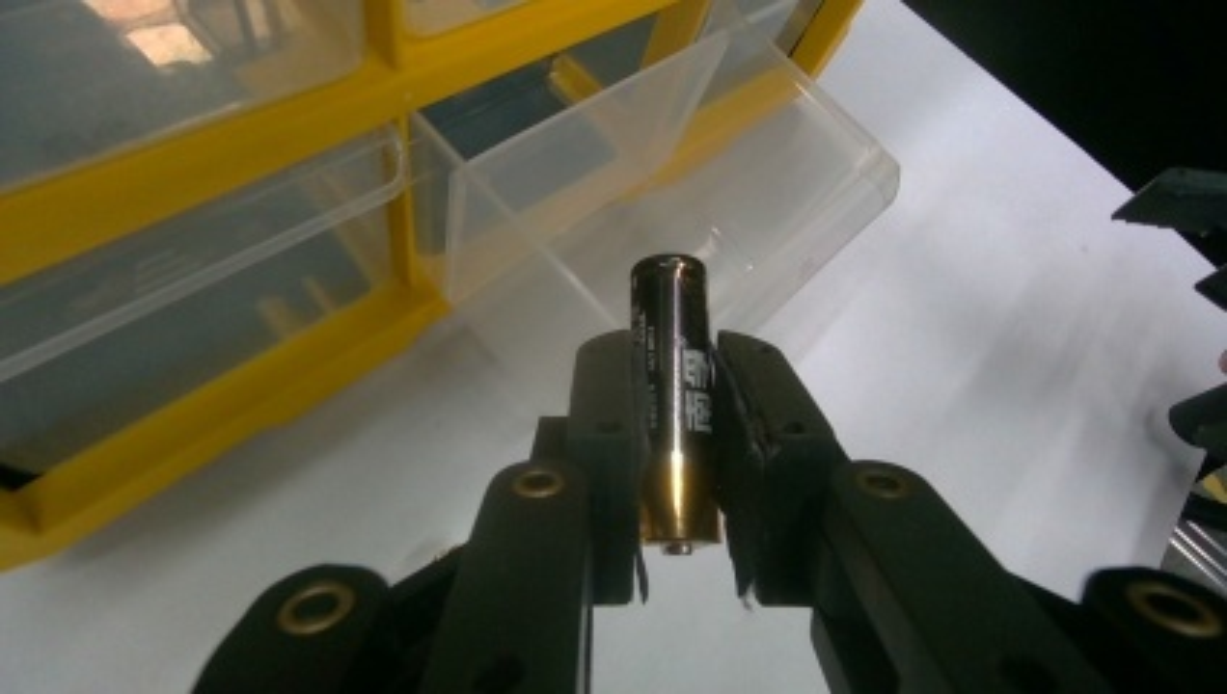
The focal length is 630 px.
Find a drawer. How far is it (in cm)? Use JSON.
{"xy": [667, 154], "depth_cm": 26.6}
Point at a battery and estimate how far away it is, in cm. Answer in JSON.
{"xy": [669, 362], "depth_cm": 8.9}
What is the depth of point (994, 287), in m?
0.332
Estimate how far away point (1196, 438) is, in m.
0.299
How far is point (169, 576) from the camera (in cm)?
18.8
